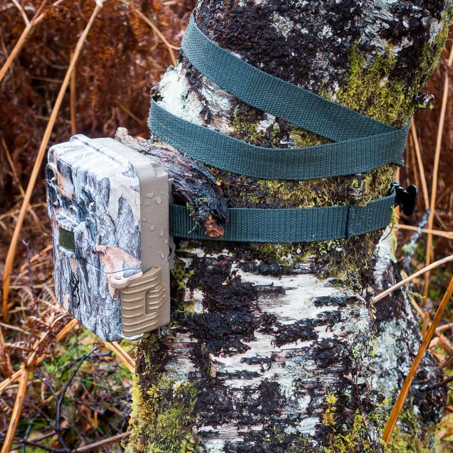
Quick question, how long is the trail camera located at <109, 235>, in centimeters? 13.6
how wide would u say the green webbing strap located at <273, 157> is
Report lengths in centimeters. 2.1
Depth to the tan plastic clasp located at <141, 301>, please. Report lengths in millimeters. 495
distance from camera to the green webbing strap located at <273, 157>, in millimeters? 497
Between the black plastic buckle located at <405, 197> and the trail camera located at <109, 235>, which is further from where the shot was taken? black plastic buckle
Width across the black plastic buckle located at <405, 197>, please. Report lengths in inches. 1.1
